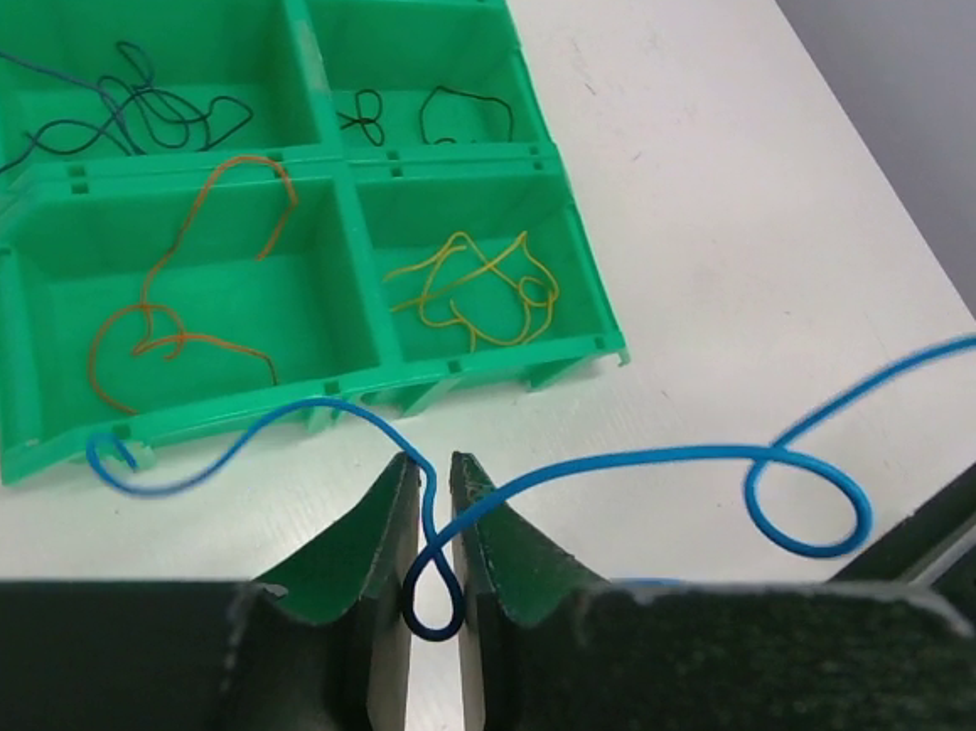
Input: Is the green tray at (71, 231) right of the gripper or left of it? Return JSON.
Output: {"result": "left"}
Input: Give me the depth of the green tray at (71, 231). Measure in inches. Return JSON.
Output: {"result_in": 12.1}
